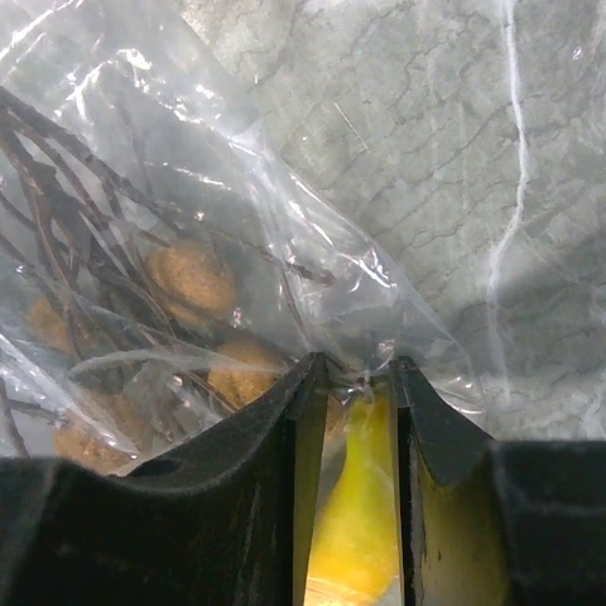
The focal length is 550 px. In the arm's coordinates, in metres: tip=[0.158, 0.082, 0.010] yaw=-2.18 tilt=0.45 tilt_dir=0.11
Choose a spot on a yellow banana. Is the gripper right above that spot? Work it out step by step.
Yellow banana: at (354, 539)
Going straight down, the gripper lands at: (358, 365)
Gap right in the image: about 0.005 m
Gap up in the image: about -0.043 m
Image right, in the arm's axes = (cos(yaw), sin(yaw)) = (cos(-2.18), sin(-2.18)) = (-0.572, -0.820)
Image up, in the arm's axes = (-sin(yaw), cos(yaw)) = (0.820, -0.572)
Move = gap right * image right + gap up * image up = 0.005 * (-0.572, -0.820) + (-0.043) * (0.820, -0.572) = (-0.038, 0.020) m
New position = tip + move = (0.158, 0.082) + (-0.038, 0.020) = (0.120, 0.102) m
Distance to move = sqrt((-0.038)^2 + 0.020^2) = 0.043 m
Lined up (within 0.02 m)? 0.043 >= 0.02, so no
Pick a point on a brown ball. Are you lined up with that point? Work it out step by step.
Brown ball: at (191, 274)
Going straight down, the gripper lands at: (358, 365)
Gap right in the image: about -0.049 m
Gap up in the image: about 0.021 m
Image right, in the arm's axes = (cos(yaw), sin(yaw)) = (cos(-2.18), sin(-2.18)) = (-0.572, -0.820)
Image up, in the arm's axes = (-sin(yaw), cos(yaw)) = (0.820, -0.572)
Move = gap right * image right + gap up * image up = -0.049 * (-0.572, -0.820) + 0.021 * (0.820, -0.572) = (0.045, 0.028) m
New position = tip + move = (0.158, 0.082) + (0.045, 0.028) = (0.203, 0.110) m
Distance to move = sqrt(0.045^2 + 0.028^2) = 0.053 m
Lined up (within 0.02 m)? 0.053 >= 0.02, so no
